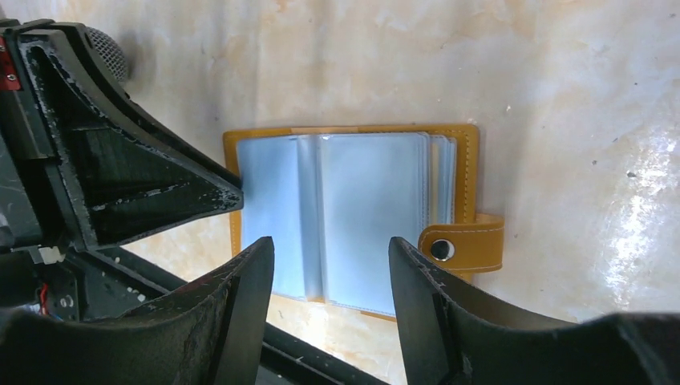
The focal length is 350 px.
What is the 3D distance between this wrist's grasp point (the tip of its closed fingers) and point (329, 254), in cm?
4.8

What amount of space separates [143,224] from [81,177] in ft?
0.13

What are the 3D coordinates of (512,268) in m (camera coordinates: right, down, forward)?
(0.079, 0.034, 0.159)

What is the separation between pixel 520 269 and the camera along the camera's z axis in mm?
157

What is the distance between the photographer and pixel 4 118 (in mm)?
134

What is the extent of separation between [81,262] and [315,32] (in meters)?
0.35

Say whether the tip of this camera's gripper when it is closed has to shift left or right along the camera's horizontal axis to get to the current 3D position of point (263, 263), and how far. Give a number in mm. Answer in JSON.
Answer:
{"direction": "left", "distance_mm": 24}

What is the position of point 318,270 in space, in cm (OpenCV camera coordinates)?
(-1.3, 4.4, 20.2)

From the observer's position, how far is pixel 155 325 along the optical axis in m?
0.06

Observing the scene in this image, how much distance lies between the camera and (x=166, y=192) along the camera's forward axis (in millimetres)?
188

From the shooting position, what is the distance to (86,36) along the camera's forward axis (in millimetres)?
172

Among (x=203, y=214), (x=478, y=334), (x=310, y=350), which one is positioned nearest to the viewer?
(x=478, y=334)

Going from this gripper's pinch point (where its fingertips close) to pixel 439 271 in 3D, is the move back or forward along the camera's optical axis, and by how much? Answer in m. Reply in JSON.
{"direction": "back", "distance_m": 0.046}

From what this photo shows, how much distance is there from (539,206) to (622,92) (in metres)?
0.05

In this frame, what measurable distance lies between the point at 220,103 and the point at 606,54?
0.682ft

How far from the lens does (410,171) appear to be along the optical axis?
0.542ft

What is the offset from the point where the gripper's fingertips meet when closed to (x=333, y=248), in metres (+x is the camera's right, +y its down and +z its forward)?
(0.000, 0.009, 0.044)

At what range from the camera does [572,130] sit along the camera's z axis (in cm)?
13.9

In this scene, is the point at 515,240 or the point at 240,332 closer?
the point at 240,332

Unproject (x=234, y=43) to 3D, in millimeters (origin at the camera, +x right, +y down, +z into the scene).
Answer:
(-67, -95, 217)

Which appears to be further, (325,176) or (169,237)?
(169,237)

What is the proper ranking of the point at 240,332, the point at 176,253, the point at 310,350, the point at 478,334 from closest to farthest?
the point at 478,334 → the point at 240,332 → the point at 310,350 → the point at 176,253

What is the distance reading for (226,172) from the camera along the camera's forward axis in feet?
0.70

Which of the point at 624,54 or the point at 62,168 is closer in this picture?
the point at 624,54

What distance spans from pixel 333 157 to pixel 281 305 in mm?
112

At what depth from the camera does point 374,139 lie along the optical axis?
0.17 metres
